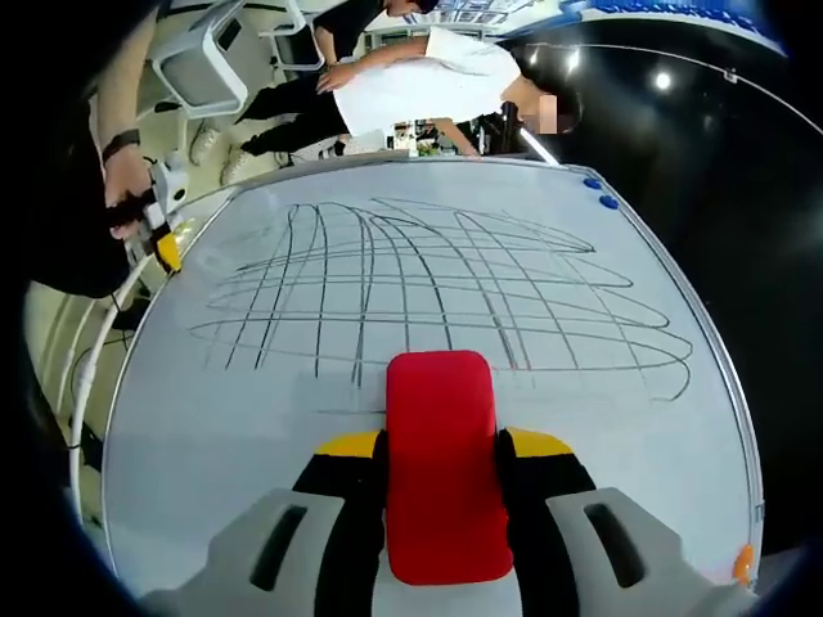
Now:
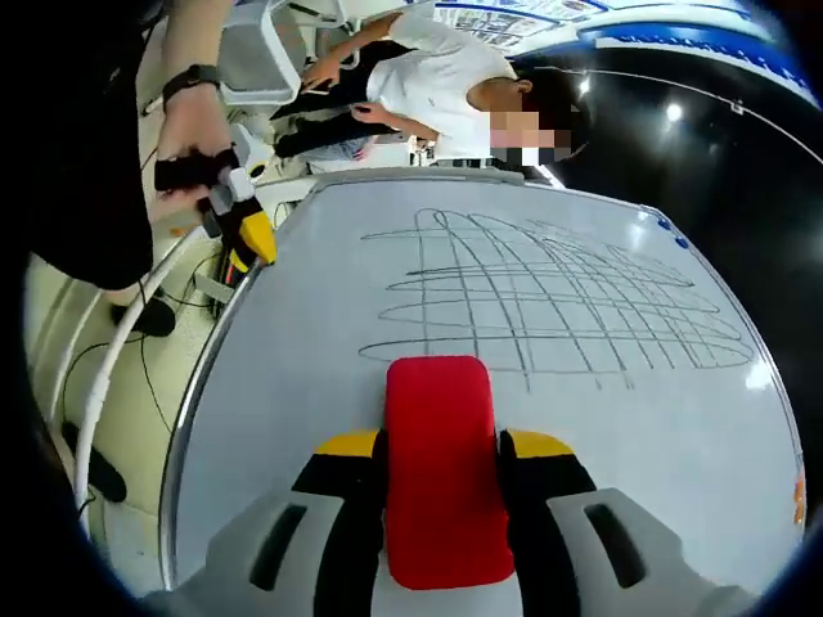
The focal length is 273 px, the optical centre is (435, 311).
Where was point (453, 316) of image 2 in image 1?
[243, 302]
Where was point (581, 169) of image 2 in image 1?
[572, 143]
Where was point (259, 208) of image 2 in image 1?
[168, 231]
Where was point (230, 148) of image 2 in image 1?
[151, 187]
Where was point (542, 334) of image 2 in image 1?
[294, 316]
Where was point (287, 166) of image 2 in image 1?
[264, 161]
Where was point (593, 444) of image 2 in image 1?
[287, 427]
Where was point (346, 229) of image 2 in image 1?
[227, 234]
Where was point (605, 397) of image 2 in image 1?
[320, 385]
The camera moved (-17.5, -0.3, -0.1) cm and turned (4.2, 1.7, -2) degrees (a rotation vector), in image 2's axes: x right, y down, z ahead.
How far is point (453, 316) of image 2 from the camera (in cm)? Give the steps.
Same point in image 1: (243, 302)
Lens distortion: too large to triangulate
Depth by eye: about 18.0 cm
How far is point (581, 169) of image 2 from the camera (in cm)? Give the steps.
Same point in image 1: (572, 143)
Lens distortion: too large to triangulate
Depth by eye: about 252.2 cm
